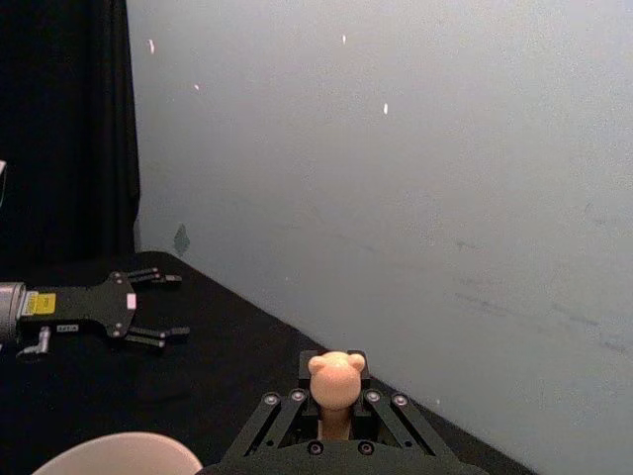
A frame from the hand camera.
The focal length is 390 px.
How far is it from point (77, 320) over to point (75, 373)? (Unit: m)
That's roughly 0.165 meters.
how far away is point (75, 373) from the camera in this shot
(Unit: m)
Approximately 0.482 meters.
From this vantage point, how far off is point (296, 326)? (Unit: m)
Approximately 0.655 meters.
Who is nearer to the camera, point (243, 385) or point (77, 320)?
Point (77, 320), by the look of it.
